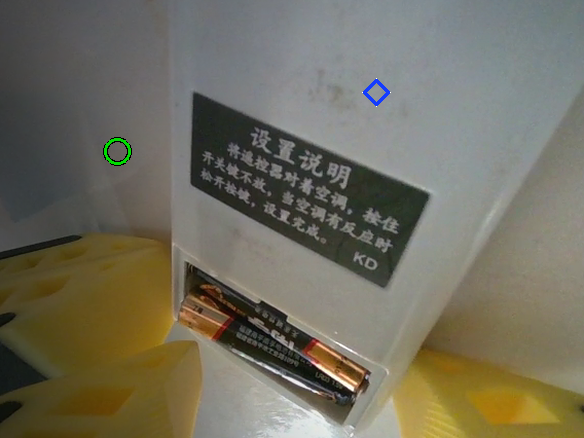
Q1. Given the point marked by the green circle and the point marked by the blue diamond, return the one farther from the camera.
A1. the point marked by the green circle

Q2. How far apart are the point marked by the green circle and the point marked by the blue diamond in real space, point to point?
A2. 8.4 cm

